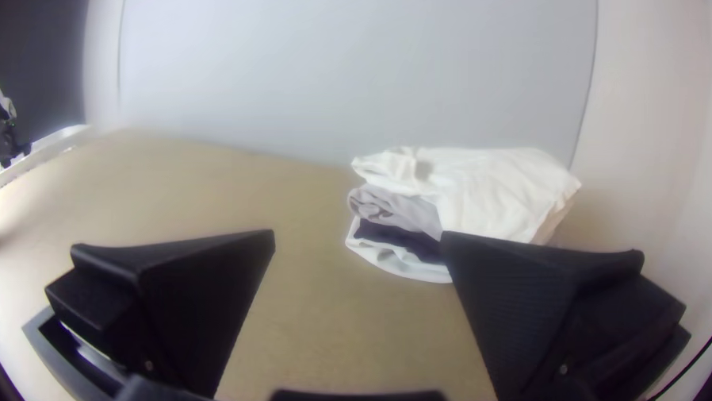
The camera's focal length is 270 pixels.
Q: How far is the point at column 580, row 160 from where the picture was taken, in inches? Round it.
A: 24 in
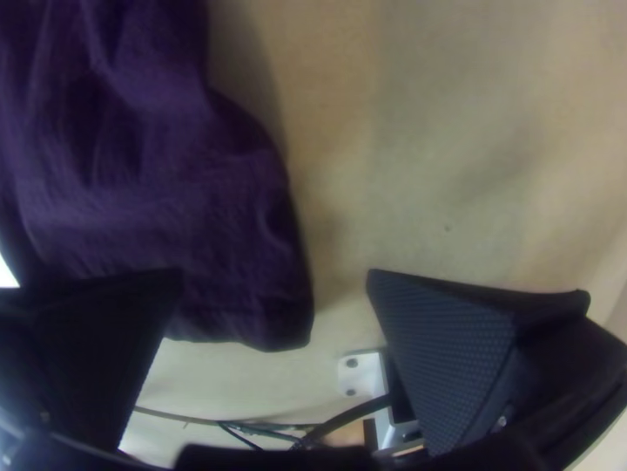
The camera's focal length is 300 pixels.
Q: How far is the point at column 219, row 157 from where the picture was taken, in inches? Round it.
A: 4 in
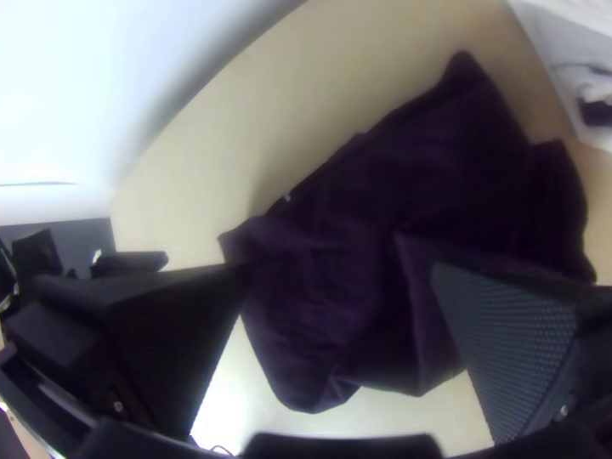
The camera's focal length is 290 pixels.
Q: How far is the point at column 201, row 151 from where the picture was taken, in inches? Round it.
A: 15 in
